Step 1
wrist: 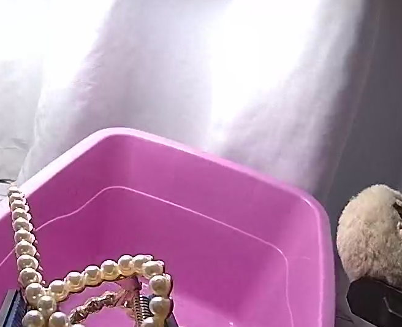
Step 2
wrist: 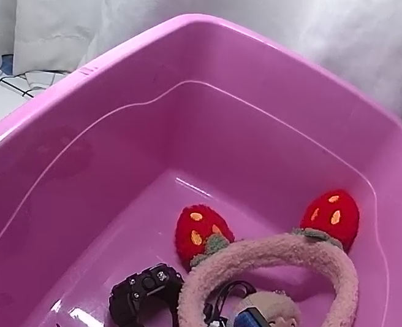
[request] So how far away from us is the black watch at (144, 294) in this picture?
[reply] 0.271 m.
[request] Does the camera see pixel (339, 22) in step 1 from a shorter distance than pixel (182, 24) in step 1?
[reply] Yes.
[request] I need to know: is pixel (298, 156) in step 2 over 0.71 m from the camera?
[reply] No.
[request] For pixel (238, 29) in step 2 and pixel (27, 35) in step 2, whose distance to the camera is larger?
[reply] Pixel (27, 35) in step 2.
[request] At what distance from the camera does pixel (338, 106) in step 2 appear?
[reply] 0.328 m.
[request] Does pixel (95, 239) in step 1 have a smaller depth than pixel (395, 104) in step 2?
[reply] No.
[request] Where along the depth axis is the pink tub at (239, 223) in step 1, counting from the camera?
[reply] 0.397 m.
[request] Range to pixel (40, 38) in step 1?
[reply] 0.456 m.
